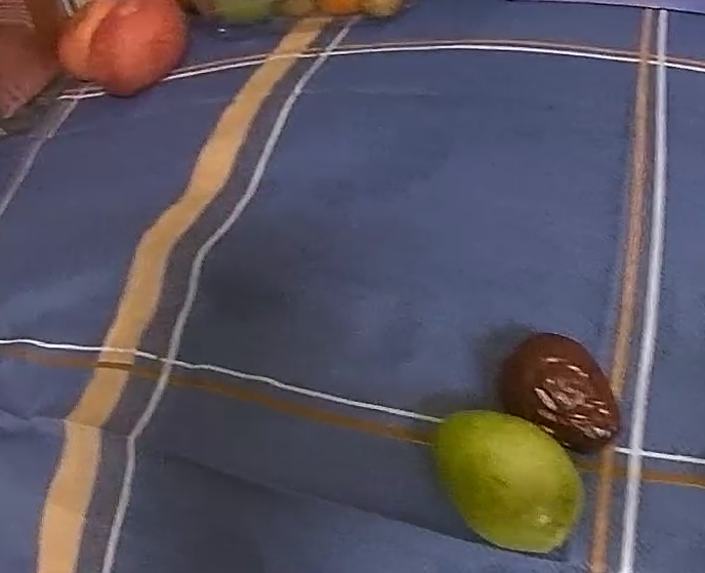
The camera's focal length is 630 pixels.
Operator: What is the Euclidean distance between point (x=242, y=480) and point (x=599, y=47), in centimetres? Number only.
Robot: 28.9
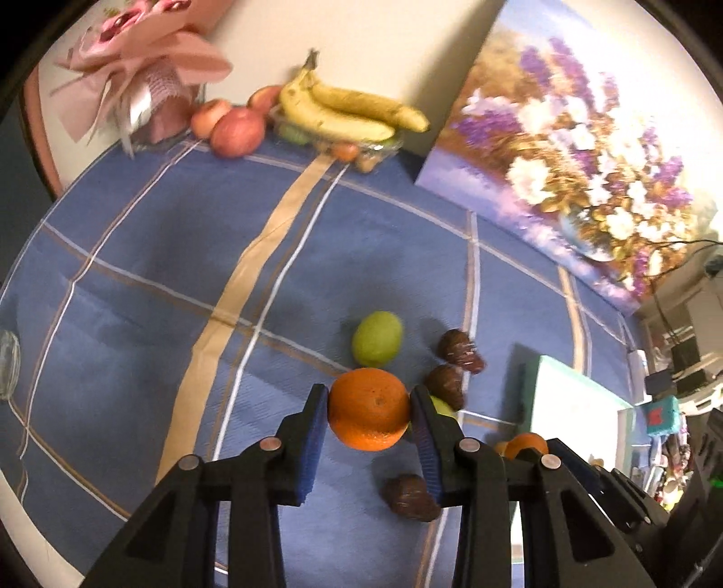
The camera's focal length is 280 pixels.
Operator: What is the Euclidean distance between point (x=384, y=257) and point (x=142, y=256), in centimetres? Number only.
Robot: 26.4
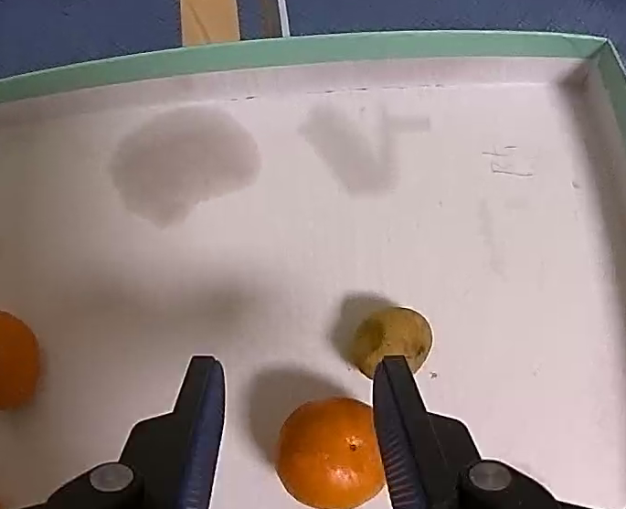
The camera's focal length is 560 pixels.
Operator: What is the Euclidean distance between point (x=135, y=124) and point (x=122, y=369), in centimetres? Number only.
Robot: 9.9
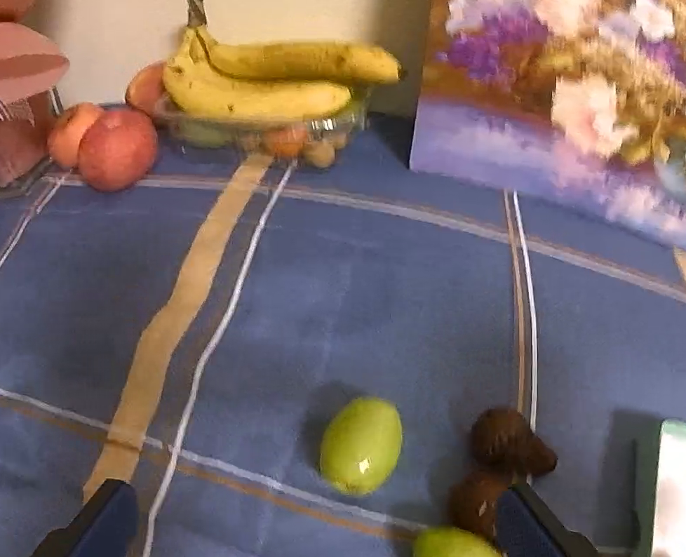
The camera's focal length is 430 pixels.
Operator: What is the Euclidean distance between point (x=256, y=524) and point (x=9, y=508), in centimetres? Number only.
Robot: 15.8
